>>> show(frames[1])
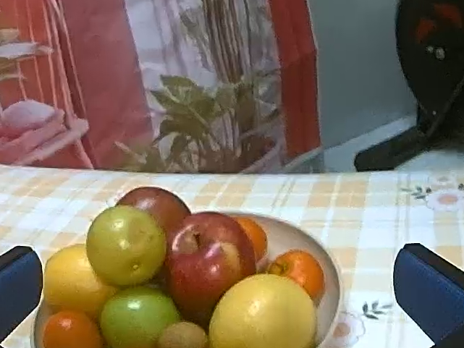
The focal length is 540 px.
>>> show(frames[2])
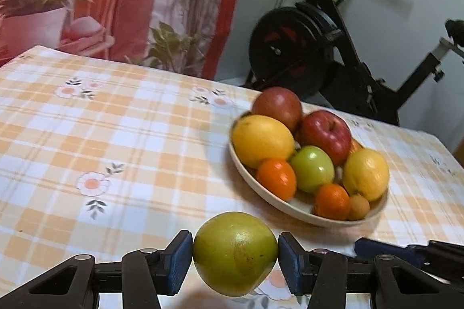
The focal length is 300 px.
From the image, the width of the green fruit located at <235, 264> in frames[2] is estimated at 0.042 metres.
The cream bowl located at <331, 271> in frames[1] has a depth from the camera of 0.318 metres.
